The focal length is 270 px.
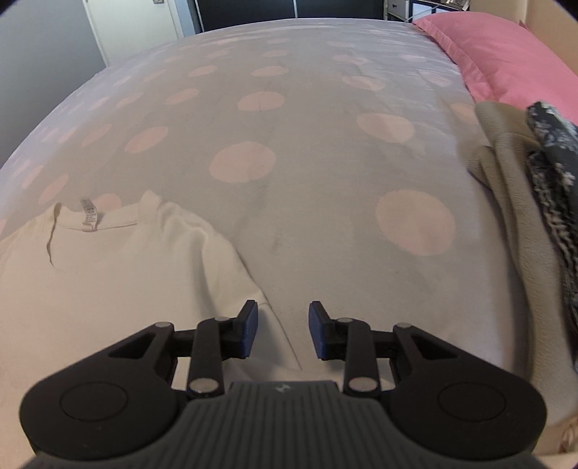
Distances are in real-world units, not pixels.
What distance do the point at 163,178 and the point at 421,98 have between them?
387mm

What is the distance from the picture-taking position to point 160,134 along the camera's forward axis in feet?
1.119

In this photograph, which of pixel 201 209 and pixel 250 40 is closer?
pixel 201 209

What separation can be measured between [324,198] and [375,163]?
0.073m

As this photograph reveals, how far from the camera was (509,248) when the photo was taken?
0.180 m

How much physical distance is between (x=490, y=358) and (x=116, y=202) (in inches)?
14.97

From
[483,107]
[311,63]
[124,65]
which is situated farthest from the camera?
[124,65]

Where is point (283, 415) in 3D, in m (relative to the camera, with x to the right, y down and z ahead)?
(0.000, 0.035, 0.047)

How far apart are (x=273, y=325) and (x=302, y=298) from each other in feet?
0.089

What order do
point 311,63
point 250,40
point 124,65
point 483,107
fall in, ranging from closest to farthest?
point 483,107
point 311,63
point 250,40
point 124,65

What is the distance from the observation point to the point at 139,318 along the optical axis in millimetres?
182

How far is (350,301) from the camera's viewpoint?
0.177 meters

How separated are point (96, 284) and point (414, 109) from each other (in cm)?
43.7

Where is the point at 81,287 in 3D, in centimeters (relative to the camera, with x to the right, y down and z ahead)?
(-19.4, 4.3, 20.1)

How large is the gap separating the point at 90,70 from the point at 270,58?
2279mm

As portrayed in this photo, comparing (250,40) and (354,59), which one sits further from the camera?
(250,40)

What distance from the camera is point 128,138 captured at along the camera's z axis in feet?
1.159

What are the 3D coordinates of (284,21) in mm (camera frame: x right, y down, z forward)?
(-2, -917, 849)

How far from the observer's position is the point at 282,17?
1534mm

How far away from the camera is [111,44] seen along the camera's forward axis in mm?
1569

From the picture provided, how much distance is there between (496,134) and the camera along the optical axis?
0.183 metres

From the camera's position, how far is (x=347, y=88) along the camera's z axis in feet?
1.206

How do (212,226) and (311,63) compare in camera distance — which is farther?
(311,63)
